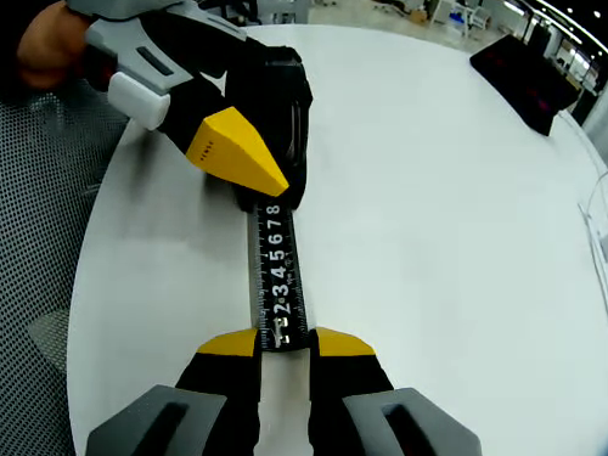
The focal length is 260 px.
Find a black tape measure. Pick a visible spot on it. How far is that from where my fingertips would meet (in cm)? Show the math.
Where the fingertips would meet: at (293, 319), depth ~ 12.5 cm
Black tape measure: at (276, 280), depth ~ 13.4 cm
Ahead = object depth - fingertip depth = 13.4 - 12.5 = 0.9 cm
Right of the fingertips ~ -0.9 cm
Down from the fingertips ~ -2.0 cm
Total distance = sqrt(ahead**2 + right**2 + down**2) = sqrt(0.9**2 + (-0.9)**2 + (-2.0)**2) = 2.4 cm
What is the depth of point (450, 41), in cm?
236.2
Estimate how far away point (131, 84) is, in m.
0.091
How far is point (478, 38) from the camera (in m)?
2.802
